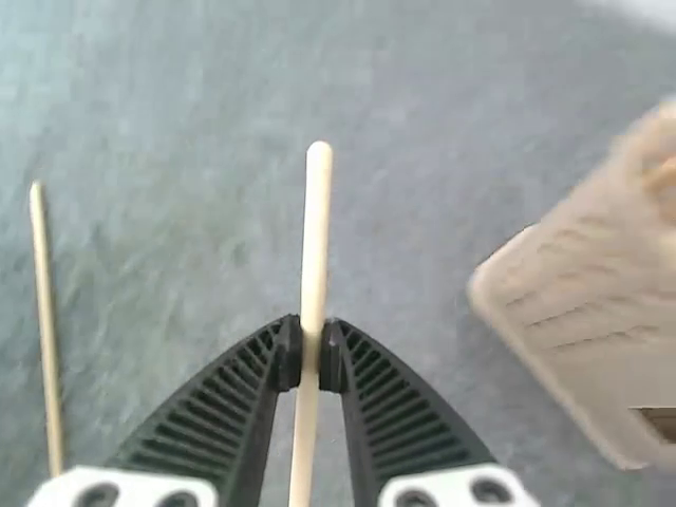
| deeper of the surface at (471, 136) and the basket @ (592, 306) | The surface at (471, 136). |
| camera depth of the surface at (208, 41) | 35.3 centimeters. |
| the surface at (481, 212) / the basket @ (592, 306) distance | 13.3 centimeters. |
